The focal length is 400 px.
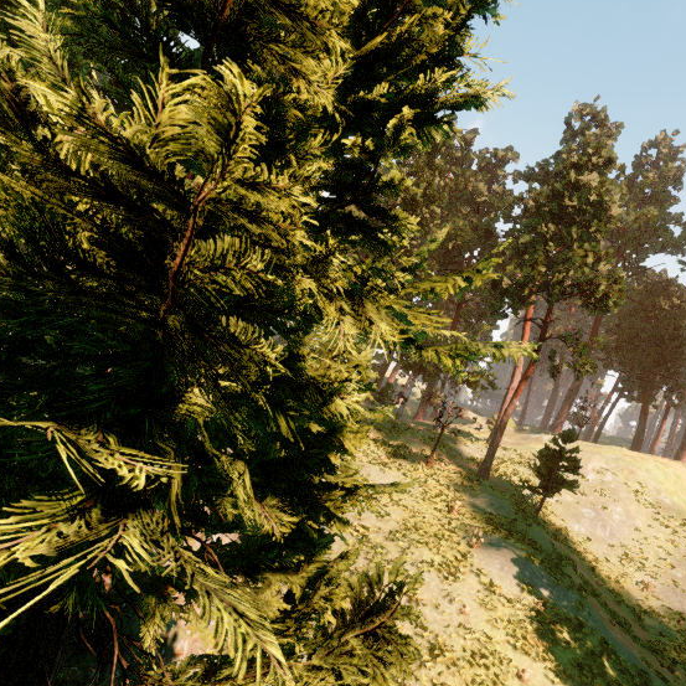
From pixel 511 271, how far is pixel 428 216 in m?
8.84

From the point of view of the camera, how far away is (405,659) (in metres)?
4.47

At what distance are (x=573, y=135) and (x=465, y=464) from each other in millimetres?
36787

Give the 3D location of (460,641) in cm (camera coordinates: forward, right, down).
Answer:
(1238, 388, 980)

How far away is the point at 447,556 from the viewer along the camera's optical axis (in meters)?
15.9

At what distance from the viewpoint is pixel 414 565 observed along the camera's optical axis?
50.0ft

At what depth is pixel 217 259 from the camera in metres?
1.26

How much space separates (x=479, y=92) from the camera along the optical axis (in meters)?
3.23

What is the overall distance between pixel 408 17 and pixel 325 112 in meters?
0.96

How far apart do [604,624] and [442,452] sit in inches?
626

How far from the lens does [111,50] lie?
6.11 ft

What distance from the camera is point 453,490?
22173 millimetres

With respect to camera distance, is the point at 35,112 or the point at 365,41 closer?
the point at 35,112

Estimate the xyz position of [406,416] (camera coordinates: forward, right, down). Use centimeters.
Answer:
(5180, 851, 978)

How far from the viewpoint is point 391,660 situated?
4.53 m

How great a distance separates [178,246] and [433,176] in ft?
130

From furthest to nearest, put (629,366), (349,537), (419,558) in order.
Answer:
(629,366) > (349,537) > (419,558)

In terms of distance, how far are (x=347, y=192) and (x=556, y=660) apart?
16.9 metres

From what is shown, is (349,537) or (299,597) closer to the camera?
(299,597)

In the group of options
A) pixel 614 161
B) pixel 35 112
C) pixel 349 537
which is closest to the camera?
pixel 35 112

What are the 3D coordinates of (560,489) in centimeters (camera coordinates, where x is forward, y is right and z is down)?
(2482, 1424, 960)

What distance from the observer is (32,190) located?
4.09 ft
